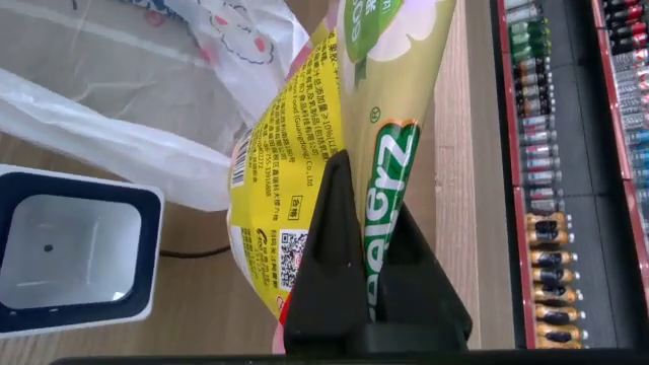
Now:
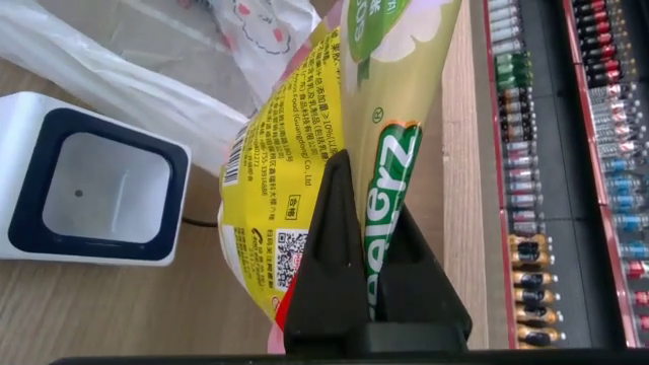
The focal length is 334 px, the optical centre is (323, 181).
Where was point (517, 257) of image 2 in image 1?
[535, 236]
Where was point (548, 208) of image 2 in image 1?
[567, 184]
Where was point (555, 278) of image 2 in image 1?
[574, 256]
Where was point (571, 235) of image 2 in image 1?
[592, 212]
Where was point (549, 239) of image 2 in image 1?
[568, 217]
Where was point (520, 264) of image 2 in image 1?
[538, 243]
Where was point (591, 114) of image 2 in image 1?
[615, 82]
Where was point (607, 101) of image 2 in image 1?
[633, 68]
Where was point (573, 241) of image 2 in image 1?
[594, 218]
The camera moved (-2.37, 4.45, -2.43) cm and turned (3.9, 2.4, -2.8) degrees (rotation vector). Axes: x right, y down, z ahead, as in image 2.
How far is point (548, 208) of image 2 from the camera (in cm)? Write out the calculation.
Same point in image 1: (567, 184)
Lens distortion: small
Corrected for the turn = (567, 184) rotated by (-3.9, -2.4, 2.8) degrees = (546, 218)
Shift in y = 218 - 208 = 10 px
Pixels from centre = 218 - 181 = 37 px
Depth = (focal length × move down - pixels from centre × move ahead) / shift = (334 × 4.45 - 37 × (-2.43)) / 10 = (1486.3 - (-89.91)) / 10 = 1576.21 / 10 = 157.6 cm
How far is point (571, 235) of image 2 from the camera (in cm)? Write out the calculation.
Same point in image 1: (592, 212)
Lens distortion: small
Corrected for the turn = (592, 212) rotated by (-3.9, -2.4, 2.8) degrees = (570, 246)
Shift in y = 246 - 235 = 11 px
Pixels from centre = 246 - 181 = 65 px
Depth = (focal length × move down - pixels from centre × move ahead) / shift = (334 × 4.45 - 65 × (-2.43)) / 11 = (1486.3 - (-157.95)) / 11 = 1644.25 / 11 = 149.5 cm
